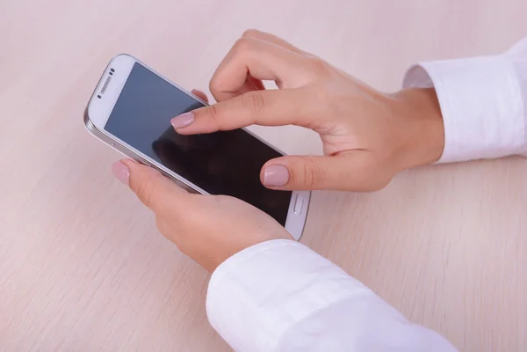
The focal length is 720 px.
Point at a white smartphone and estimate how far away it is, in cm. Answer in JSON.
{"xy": [179, 156], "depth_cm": 37.5}
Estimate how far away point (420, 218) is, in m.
0.388
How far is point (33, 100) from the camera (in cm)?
41.1
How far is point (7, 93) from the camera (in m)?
0.412
